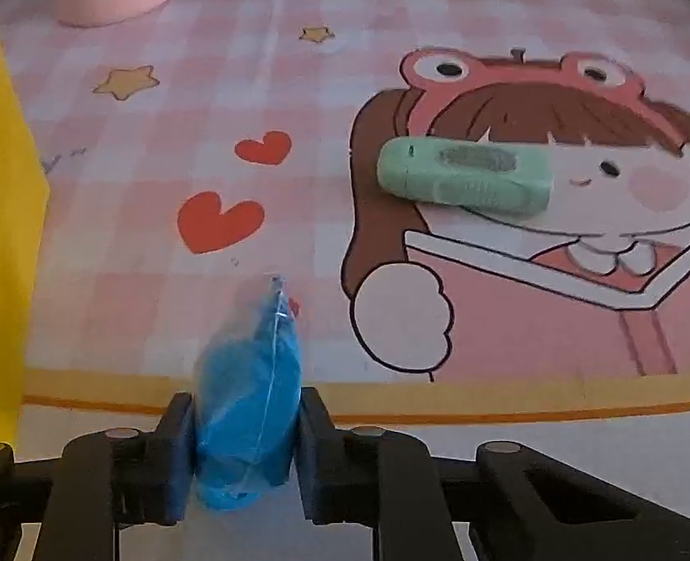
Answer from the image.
Estimate the distance that separates the surface at (241, 263) and the small blue packet seen at (250, 414). Round it.
4 in
Can you tell how far the small blue packet seen at (250, 414) is from the camera? Round it.
5 in
Distance from camera: which is greater, the surface at (428, 405) or the surface at (629, 280)?
the surface at (629, 280)
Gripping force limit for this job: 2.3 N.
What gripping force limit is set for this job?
2.3 N
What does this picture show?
A black two-jaw gripper is around a small blue item in clear plastic wrapping, above a surface with a cartoon girl, hearts and stars on it, where a pale green rounded object is also lying.
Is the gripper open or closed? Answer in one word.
Closed
Does the surface at (414, 510) fall at a range of less than 1 in from the camera?
no
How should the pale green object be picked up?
Grip it gently across its narrow middle so that it doesn't slip or roll.
